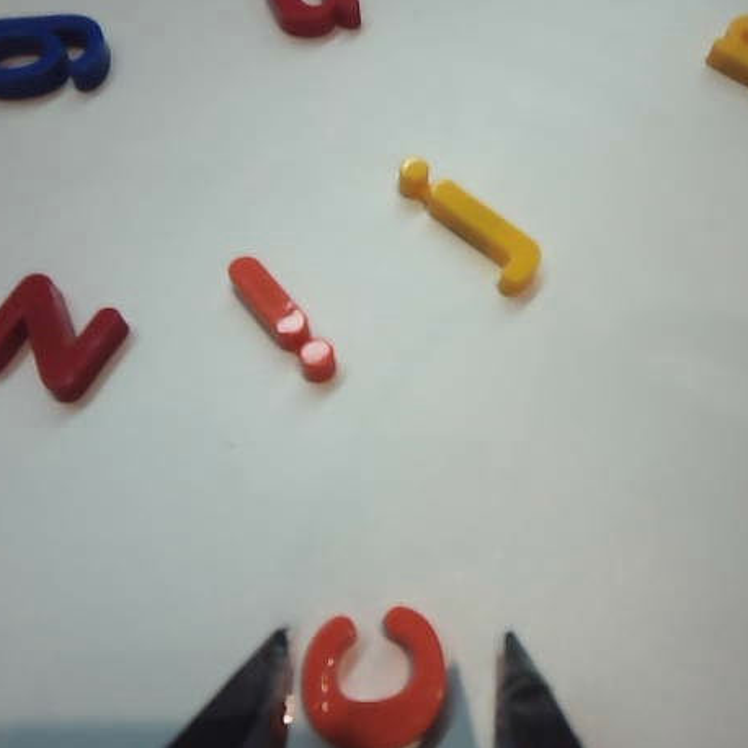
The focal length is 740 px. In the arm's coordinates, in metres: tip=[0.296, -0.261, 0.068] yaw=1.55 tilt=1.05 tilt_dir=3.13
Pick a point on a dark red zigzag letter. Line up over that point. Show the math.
Dark red zigzag letter: at (69, 358)
Going straight down, the gripper lands at: (406, 695)
Gap right in the image ~ -0.068 m
Gap up in the image ~ 0.056 m
Image right, in the arm's axes = (cos(yaw), sin(yaw)) = (cos(1.55), sin(1.55)) = (0.021, 1.000)
Image up, in the arm's axes = (-sin(yaw), cos(yaw)) = (-1.000, 0.021)
Move = gap right * image right + gap up * image up = -0.068 * (0.021, 1.000) + 0.056 * (-1.000, 0.021) = (-0.057, -0.067) m
Target = tip + move = (0.296, -0.261) + (-0.057, -0.067) = (0.239, -0.328) m
Length of the move = sqrt((-0.057)**2 + (-0.067)**2) = 0.088 m
Lined up to begin with (within 0.02 m)? 0.088 >= 0.02, so no
